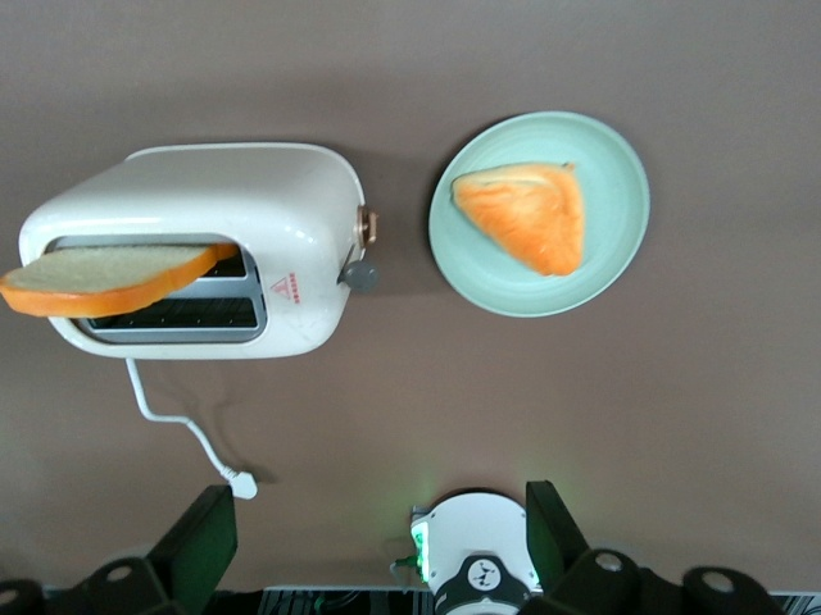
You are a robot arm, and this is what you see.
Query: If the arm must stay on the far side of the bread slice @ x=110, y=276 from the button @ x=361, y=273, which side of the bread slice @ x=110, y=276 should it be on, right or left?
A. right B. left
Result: B
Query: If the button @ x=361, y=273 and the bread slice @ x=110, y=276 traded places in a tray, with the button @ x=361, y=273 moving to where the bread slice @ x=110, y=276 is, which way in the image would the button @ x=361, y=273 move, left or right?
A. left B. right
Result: A
